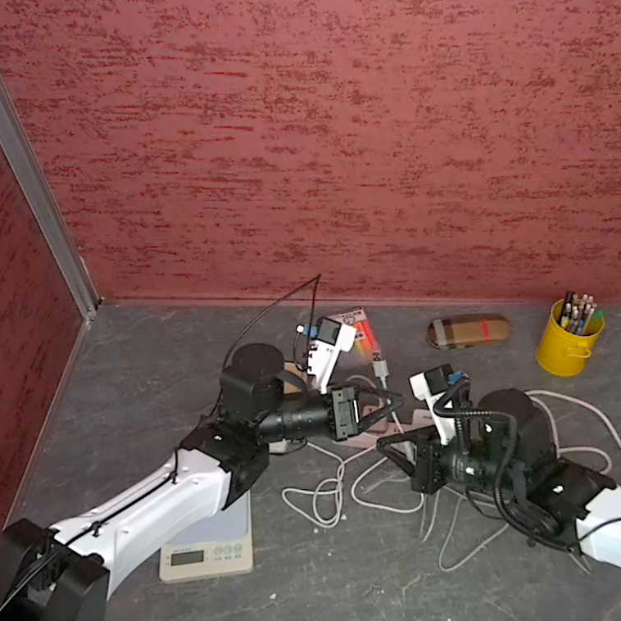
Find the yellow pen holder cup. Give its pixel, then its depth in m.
(574, 321), 0.999 m
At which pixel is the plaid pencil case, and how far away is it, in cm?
(457, 331), 114.8 cm
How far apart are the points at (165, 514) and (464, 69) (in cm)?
75.1
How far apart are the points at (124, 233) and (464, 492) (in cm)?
81.7
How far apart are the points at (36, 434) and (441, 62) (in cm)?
93.2
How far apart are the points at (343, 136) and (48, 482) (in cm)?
74.8
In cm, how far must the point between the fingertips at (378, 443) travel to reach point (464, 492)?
12.9
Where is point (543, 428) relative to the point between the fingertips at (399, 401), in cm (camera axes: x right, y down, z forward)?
13.8, 1.8, -13.9
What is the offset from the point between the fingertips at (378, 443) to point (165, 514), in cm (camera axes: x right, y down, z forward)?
-20.5, 2.8, -25.1
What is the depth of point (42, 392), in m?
1.092
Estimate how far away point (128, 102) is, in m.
0.932
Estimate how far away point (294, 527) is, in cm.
92.8
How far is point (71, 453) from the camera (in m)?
1.020
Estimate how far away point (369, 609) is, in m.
0.854
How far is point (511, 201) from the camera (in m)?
1.061
